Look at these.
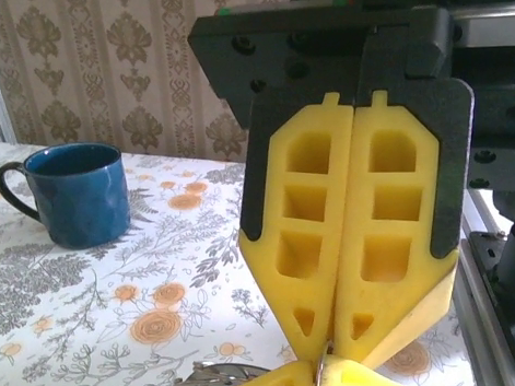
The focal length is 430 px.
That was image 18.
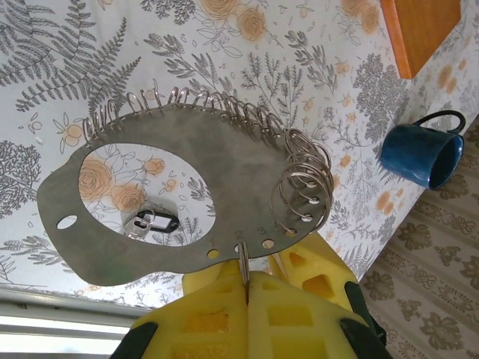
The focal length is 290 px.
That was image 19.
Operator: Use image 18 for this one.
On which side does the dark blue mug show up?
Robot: Left
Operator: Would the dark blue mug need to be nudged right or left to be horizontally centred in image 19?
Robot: Left
